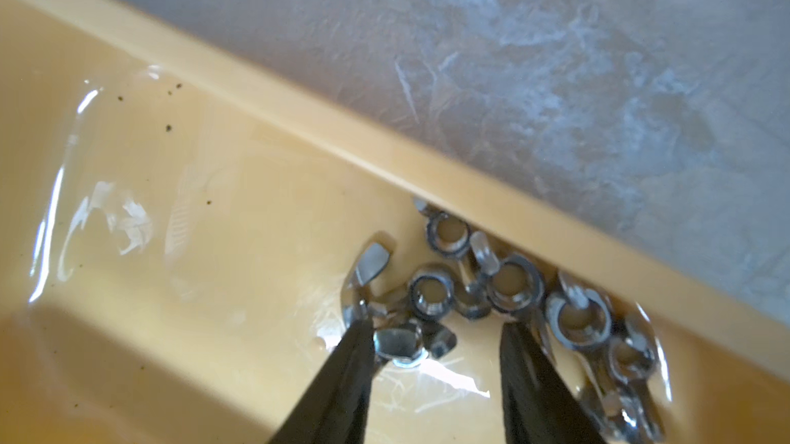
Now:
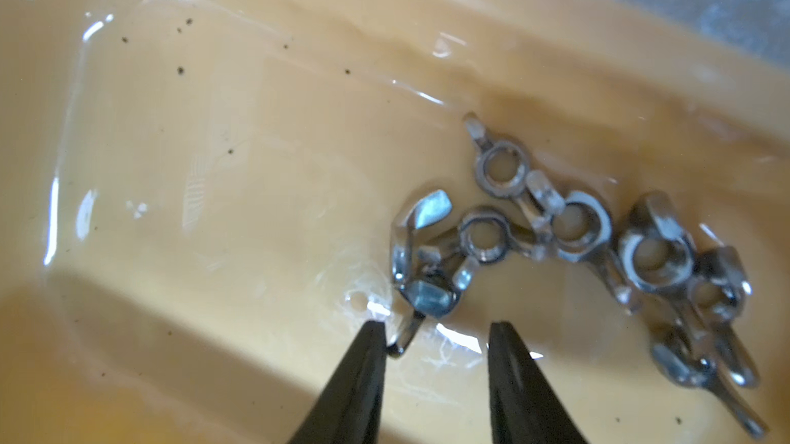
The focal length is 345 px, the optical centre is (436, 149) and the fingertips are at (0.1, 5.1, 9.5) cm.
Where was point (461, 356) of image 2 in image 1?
[410, 401]
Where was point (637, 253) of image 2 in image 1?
[562, 313]
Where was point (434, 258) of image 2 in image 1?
[381, 314]
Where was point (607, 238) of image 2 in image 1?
[536, 298]
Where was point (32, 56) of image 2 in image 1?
[36, 112]
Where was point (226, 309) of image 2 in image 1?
[198, 344]
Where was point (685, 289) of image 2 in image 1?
[607, 347]
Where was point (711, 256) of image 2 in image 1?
[626, 320]
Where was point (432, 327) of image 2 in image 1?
[386, 372]
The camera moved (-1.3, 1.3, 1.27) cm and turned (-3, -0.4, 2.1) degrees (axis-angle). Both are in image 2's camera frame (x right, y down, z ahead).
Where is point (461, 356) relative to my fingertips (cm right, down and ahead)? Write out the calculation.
Same point in image 1: (410, 401)
Lens distortion: small
Corrected for the turn = (410, 401) rotated by (3, 0.4, -2.1) degrees = (422, 375)
Shift in x = 422 − 461 = -39 px
Pixels from centre = 422 − 436 = -14 px
Depth = (focal length × move right − pixels from centre × move ahead) / shift = (345 × (-1.3) − (-14) × 1.27) / (-39) = (-448.5 − (-17.78)) / (-39) = -430.72 / (-39) = 11.0 cm
Right of the camera ≈ 0.8 cm
Down from the camera ≈ 6.2 cm
Offset = (right, down, depth) − fingertips = (0.8, 6.2, 11.0) − (0.1, 5.1, 9.5) = (0.7, 1.1, 1.5) cm
If I closed now, would that point be between the fingertips? maybe
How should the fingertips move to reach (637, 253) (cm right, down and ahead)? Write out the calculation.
Same point in image 1: (562, 313)
Lens distortion: small
Corrected for the turn = (562, 313) rotated by (3, 0.4, -2.1) degrees = (567, 287)
Shift in x = 567 − 637 = -70 px
Pixels from centre = 567 − 436 = 131 px
Depth = (focal length × move right − pixels from centre × move ahead) / shift = (345 × (-1.3) − 131 × 1.27) / (-70) = (-448.5 − 166.37) / (-70) = -614.87 / (-70) = 8.8 cm
Right of the camera = (x − centre x) × depth / focal length = (637 − 436) × 8.8 / 345 = 5.1 cm
Down from the camera = (y − centre y) × depth / focal length = (253 − 149) × 8.8 / 345 = 2.7 cm
Offset = (right, down, depth) − fingertips = (5.1, 2.7, 8.8) − (0.1, 5.1, 9.5) = (5.0, -2.4, -0.7) cm
If I closed now, would that point be between the fingertips? no
